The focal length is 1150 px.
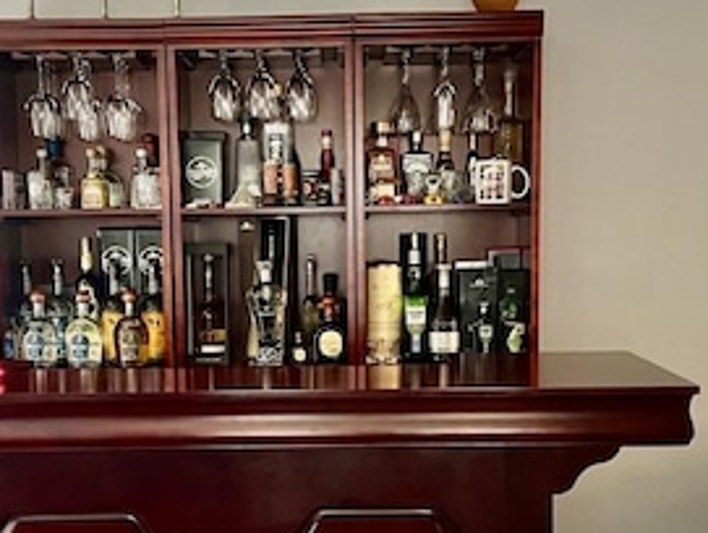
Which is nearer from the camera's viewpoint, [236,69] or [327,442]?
[327,442]

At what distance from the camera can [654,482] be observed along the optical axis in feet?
12.1

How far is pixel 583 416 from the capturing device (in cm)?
218

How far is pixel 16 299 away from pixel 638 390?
6.72 ft

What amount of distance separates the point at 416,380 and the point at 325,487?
0.29 m

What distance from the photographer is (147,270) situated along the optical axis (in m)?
3.52

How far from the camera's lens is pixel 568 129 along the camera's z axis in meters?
3.64

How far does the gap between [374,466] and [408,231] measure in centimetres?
144

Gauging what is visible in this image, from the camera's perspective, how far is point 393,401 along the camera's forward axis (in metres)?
2.15

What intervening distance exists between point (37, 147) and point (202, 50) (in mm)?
628

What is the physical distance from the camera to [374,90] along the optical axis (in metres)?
3.61

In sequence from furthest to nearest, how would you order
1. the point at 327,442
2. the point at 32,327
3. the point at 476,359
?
the point at 32,327 → the point at 476,359 → the point at 327,442

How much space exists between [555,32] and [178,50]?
116 centimetres

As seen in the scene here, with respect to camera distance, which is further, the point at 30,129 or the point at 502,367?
the point at 30,129

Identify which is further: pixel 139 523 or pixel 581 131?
pixel 581 131

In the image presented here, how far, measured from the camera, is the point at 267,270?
3.41 m

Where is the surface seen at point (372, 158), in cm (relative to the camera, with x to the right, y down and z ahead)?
(5, -32, 346)

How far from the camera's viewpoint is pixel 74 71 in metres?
3.48

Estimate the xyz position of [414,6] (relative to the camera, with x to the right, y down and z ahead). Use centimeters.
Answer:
(18, -79, 363)

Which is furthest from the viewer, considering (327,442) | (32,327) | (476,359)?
(32,327)

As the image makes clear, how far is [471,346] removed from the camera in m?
3.43

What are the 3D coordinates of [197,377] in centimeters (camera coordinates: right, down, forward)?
(-32, 23, 232)

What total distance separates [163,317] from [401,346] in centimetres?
71
